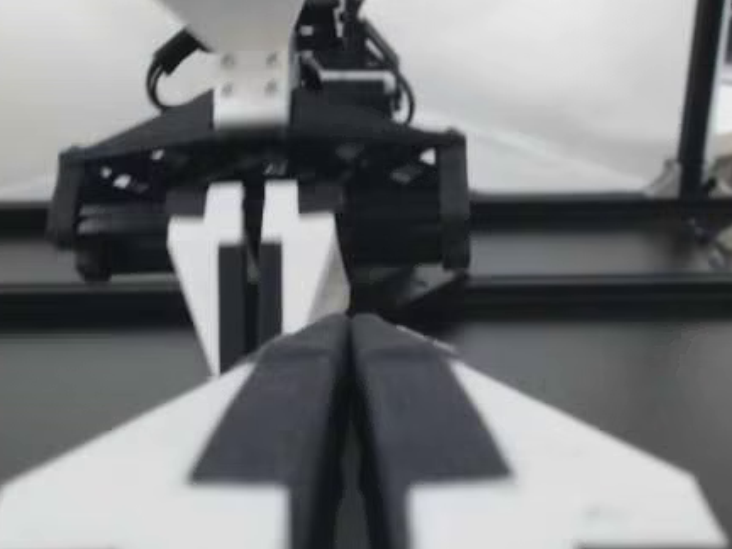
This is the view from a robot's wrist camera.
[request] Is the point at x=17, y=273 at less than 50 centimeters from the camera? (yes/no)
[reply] No
